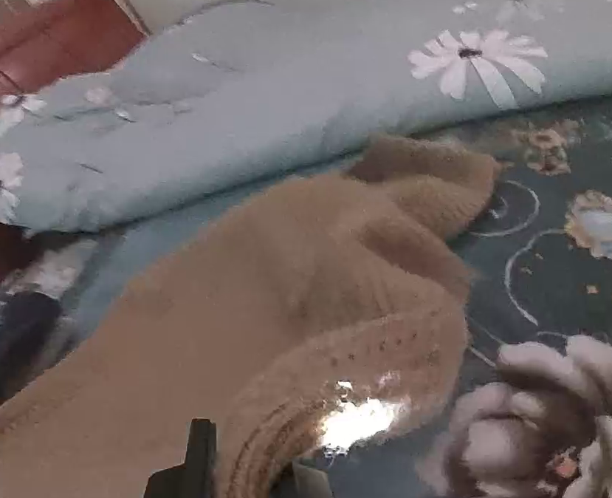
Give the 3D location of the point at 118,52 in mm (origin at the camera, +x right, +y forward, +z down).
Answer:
(-660, 1484, -759)

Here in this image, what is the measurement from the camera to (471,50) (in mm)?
533

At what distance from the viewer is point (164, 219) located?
720 mm

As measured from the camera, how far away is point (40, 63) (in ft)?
3.927

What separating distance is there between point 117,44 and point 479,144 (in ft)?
4.940

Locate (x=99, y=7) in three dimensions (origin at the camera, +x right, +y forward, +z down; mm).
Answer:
(-747, 1463, -980)

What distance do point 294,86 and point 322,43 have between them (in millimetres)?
262

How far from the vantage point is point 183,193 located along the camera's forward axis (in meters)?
0.699

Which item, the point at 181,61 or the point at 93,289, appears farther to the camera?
the point at 181,61

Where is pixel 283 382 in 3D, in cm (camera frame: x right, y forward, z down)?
(-0.6, 12.0, 3.6)

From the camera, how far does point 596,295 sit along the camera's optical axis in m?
0.261

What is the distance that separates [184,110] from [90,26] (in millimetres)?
882

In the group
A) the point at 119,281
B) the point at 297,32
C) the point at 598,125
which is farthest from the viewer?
the point at 297,32

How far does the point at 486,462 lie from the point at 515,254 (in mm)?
170

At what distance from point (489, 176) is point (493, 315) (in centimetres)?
14.2

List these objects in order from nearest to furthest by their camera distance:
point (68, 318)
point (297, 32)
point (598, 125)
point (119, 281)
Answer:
point (598, 125)
point (68, 318)
point (119, 281)
point (297, 32)

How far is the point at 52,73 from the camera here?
122.7 cm

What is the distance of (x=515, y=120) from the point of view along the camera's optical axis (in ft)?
1.552

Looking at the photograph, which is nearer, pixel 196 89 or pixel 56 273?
pixel 56 273

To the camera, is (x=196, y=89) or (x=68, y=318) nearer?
(x=68, y=318)

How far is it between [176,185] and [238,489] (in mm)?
652

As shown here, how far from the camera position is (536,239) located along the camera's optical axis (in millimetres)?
327

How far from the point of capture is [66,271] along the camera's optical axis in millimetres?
761
